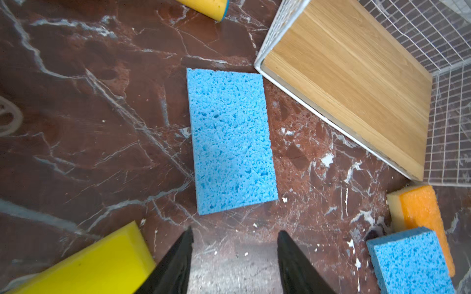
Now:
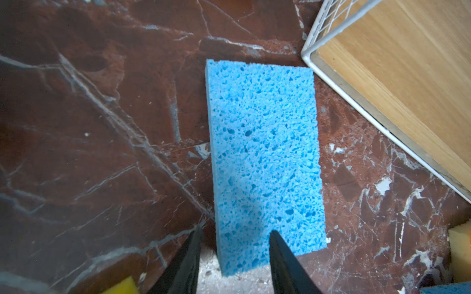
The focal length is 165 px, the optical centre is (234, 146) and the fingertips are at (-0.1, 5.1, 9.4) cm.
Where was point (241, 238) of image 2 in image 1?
[213, 187]
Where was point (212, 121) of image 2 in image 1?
[191, 108]
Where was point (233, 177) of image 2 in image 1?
[206, 144]
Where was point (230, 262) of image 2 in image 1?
[205, 204]
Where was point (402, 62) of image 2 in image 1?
[330, 69]
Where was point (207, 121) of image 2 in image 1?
[188, 112]
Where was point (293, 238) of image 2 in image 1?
[251, 190]
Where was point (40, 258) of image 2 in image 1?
[70, 205]
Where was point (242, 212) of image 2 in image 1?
[213, 169]
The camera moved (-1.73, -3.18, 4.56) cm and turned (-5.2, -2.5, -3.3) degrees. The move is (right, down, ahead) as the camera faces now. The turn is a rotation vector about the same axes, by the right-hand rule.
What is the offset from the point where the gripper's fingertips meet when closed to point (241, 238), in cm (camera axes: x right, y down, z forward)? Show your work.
In image 1: (213, 187)
Lens distortion: small
Corrected for the turn = (213, 187) rotated by (5.2, 2.5, 3.3) degrees = (219, 170)
Shift in y = 170 - 238 = -68 px
Pixels from centre = 170 - 146 = 24 px
Depth = (focal length · move down - pixels from centre · move ahead) / shift = (165 · (-3.18) - 24 · 4.56) / (-68) = (-524.7 - 109.44) / (-68) = -634.14 / (-68) = 9.3 cm
Right of the camera ≈ 0.4 cm
Down from the camera ≈ 4.8 cm
Offset = (right, down, depth) - fingertips = (0.4, 4.8, 9.3) - (-0.1, 5.1, 9.4) = (0.5, -0.3, -0.1) cm
Is that point where the fingertips would close? yes
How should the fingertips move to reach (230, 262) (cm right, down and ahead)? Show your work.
In image 1: (205, 204)
Lens distortion: small
Corrected for the turn = (205, 204) rotated by (5.2, 2.5, 3.3) degrees = (210, 186)
Shift in y = 186 - 262 = -76 px
Pixels from centre = 186 - 146 = 40 px
Depth = (focal length · move down - pixels from centre · move ahead) / shift = (165 · (-3.18) - 40 · 4.56) / (-76) = (-524.7 - 182.4) / (-76) = -707.1 / (-76) = 9.3 cm
Right of the camera ≈ -0.2 cm
Down from the camera ≈ 6.1 cm
Offset = (right, down, depth) - fingertips = (-0.2, 6.1, 9.3) - (-0.1, 5.1, 9.4) = (-0.1, 1.0, -0.1) cm
Is that point where the fingertips would close? yes
